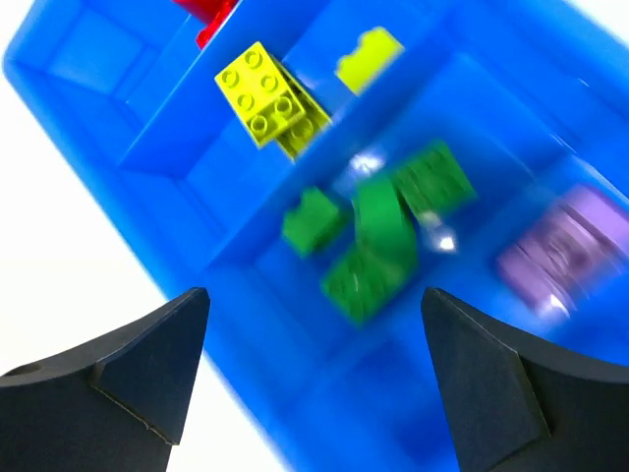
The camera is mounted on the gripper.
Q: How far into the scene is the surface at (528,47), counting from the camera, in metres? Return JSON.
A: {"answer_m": 0.149}
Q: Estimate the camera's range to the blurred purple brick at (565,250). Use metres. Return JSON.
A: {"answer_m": 0.179}
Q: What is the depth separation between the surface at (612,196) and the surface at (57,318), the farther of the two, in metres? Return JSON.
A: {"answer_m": 0.147}
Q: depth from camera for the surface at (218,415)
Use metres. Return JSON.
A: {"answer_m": 0.275}
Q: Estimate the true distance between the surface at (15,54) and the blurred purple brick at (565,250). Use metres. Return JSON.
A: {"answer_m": 0.309}
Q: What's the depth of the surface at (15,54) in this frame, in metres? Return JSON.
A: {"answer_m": 0.215}
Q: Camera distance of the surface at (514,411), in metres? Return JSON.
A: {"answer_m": 0.081}
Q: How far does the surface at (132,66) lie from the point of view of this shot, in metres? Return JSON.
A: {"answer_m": 0.270}
